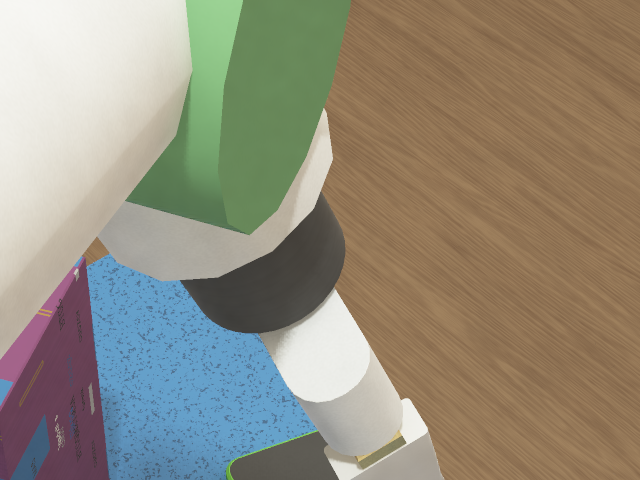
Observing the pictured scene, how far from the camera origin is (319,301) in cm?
44.8

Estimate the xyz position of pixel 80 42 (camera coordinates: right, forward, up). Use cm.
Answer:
(-3.9, 26.7, 3.2)

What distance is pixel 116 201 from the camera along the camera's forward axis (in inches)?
11.30

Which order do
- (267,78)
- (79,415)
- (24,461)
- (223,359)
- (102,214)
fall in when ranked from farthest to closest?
(223,359) → (79,415) → (24,461) → (267,78) → (102,214)

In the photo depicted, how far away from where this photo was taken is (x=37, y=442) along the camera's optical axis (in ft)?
2.321

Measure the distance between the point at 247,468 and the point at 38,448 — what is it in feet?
0.566

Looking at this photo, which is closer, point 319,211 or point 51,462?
point 319,211

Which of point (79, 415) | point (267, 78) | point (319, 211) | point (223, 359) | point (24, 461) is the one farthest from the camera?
point (223, 359)

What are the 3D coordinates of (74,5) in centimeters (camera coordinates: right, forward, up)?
(-4.0, 27.3, 3.8)

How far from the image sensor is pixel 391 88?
2.209 m

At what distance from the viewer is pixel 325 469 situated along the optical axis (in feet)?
2.820

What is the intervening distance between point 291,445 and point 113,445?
94 millimetres

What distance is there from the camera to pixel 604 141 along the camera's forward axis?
2145mm

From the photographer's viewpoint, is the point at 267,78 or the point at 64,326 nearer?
the point at 267,78

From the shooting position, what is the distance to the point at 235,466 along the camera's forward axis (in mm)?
860

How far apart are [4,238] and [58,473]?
0.537 metres

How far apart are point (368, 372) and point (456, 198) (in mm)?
1635

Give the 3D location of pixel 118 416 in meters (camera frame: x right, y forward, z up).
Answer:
(-0.108, 0.891, -0.095)

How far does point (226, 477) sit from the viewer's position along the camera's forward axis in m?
0.860

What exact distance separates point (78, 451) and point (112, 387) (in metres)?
0.139

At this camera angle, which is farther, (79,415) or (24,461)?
(79,415)

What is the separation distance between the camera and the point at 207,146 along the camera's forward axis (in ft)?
1.079

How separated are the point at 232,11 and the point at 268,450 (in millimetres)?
570
